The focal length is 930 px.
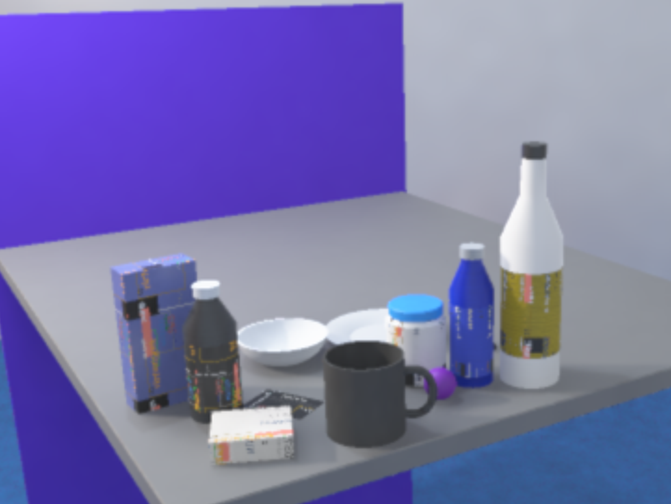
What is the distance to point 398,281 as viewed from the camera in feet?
5.22

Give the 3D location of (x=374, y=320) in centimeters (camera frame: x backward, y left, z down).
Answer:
(-138.5, -5.8, 10.3)

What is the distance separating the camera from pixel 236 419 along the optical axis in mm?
1038

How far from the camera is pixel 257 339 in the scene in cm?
130.5

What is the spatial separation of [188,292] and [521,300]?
40.2 cm

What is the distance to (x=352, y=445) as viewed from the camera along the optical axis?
1.02 metres

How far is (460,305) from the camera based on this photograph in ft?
3.70

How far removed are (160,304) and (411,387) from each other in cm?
32.4

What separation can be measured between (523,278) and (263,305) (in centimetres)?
52.2

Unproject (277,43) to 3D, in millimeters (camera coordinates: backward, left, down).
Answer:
(-2070, 125, -456)

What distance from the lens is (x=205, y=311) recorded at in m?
1.07

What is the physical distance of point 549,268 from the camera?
3.616 feet

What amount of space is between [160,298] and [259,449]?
0.23m

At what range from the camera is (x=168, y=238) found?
193.5 centimetres

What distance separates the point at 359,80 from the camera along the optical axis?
218.0 cm

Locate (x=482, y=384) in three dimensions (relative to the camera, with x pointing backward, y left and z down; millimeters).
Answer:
(-1152, -184, 166)
